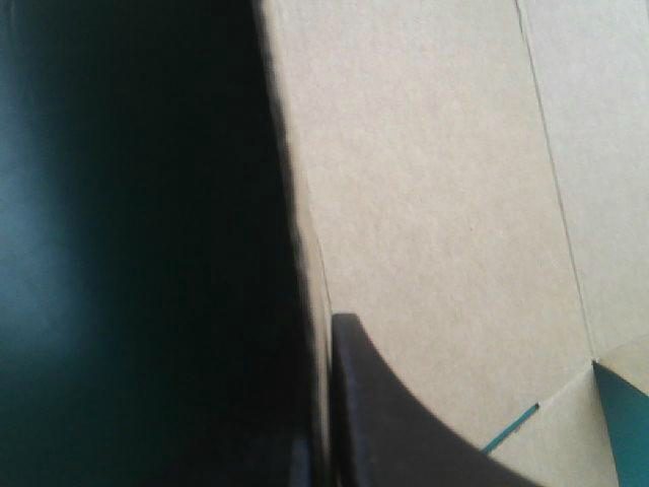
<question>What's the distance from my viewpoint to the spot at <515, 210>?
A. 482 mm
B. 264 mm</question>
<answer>B</answer>
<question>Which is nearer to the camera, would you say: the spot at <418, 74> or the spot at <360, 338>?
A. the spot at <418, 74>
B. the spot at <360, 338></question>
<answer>B</answer>
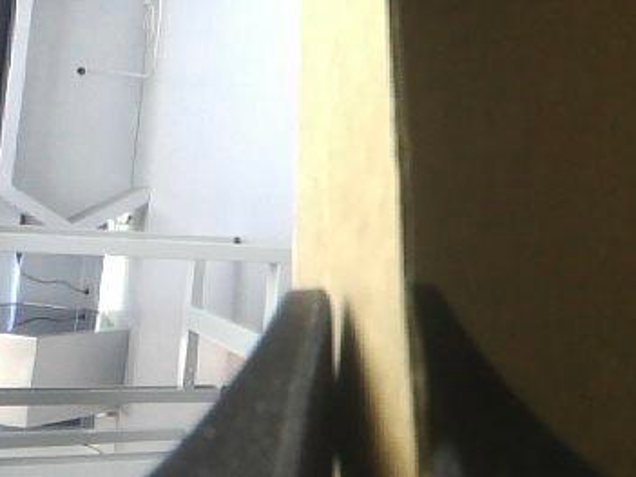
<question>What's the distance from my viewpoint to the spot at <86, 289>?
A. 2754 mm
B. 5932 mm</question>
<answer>B</answer>
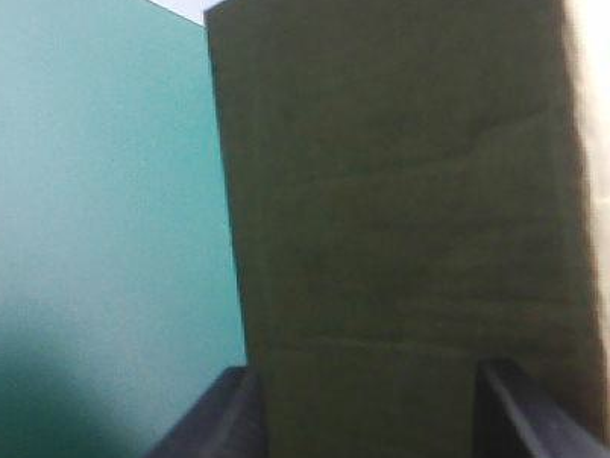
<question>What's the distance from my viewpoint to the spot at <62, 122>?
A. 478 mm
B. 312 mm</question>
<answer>A</answer>
